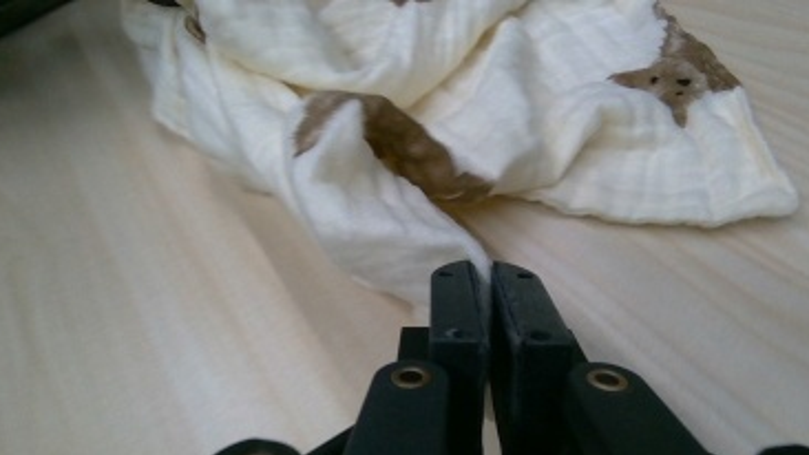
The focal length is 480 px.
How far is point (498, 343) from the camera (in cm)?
8.3
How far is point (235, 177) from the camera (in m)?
0.191
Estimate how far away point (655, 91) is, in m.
0.181
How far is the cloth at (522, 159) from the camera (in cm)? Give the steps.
Actual size: about 19.3 cm
Edge pixels: (219, 159), (774, 159)
Apparent size = 774 - 219 = 555 px
Distance = focal length * actual size / apparent size = 480 * 19.3 / 555 = 16.7 cm
